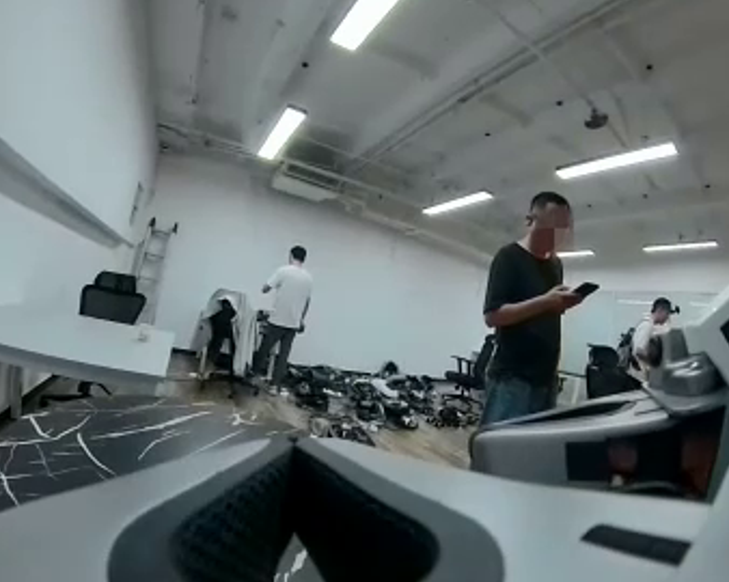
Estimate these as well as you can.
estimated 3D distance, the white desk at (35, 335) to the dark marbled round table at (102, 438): 0.80m.
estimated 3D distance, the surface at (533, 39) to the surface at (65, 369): 3.53m.
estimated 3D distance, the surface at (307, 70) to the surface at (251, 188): 2.25m.
